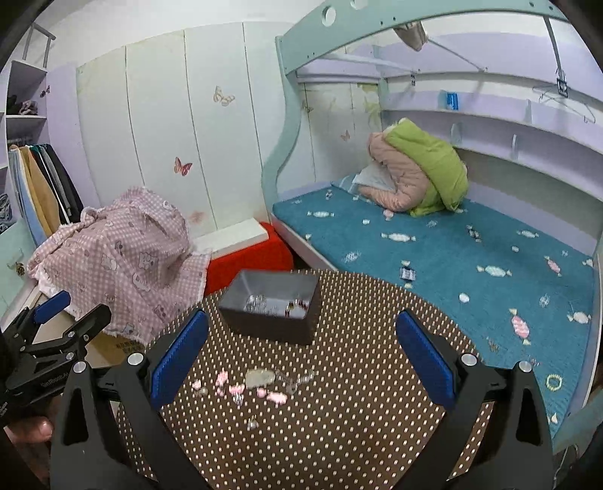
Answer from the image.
What distance is the spot at (187, 242) from the camera at, in m? Answer in a sentence.
The picture puts the spot at (187, 242) at a depth of 1.181 m.
What distance is the spot at (291, 216) from the camera at, in m? Answer in a sentence.
The picture puts the spot at (291, 216) at a depth of 1.437 m.
What distance is the spot at (436, 175) from the camera at, in m? Answer in a sentence.
The picture puts the spot at (436, 175) at a depth of 1.098 m.
What distance is the spot at (390, 151) from the camera at, in m? Answer in a sentence.
The picture puts the spot at (390, 151) at a depth of 1.238 m.
What distance is the spot at (335, 396) from the camera at, in m? Answer in a sentence.
The picture puts the spot at (335, 396) at a depth of 0.250 m.
What distance is the spot at (190, 81) from the camera at, in m? Answer in a sentence.
The picture puts the spot at (190, 81) at a depth of 1.052 m.
